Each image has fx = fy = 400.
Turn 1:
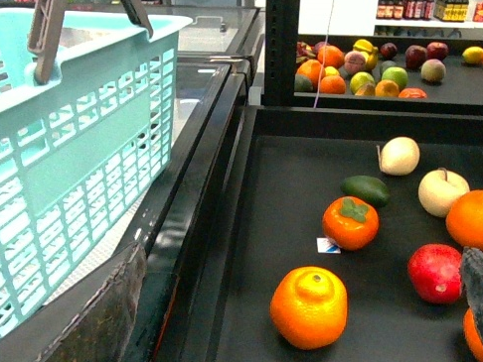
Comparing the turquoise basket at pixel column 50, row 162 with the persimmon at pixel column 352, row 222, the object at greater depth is the persimmon.
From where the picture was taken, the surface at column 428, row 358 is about 456 mm away.
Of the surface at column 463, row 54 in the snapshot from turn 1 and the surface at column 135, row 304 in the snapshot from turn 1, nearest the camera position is the surface at column 135, row 304 in the snapshot from turn 1.
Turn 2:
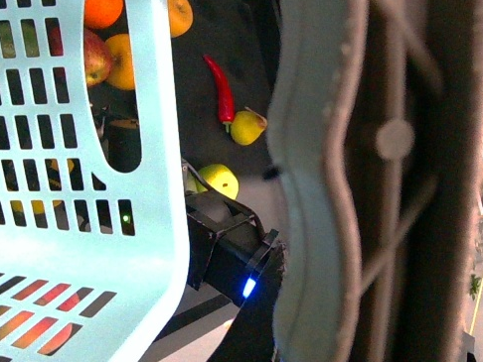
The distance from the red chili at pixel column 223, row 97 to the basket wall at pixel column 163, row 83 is 570 mm.
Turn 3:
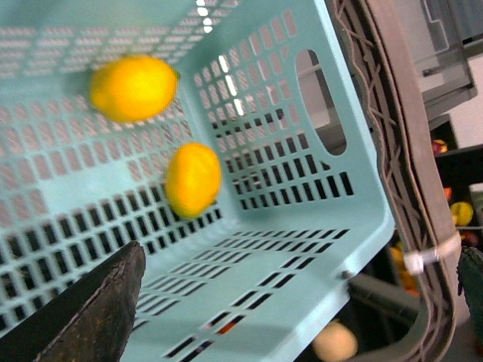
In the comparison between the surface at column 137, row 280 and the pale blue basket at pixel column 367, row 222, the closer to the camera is the surface at column 137, row 280.
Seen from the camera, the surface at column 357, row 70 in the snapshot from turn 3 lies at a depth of 155 mm.
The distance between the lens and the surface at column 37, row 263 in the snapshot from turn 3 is 338 mm.
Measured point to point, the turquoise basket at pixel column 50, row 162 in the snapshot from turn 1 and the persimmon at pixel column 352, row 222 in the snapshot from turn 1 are 429 mm apart.
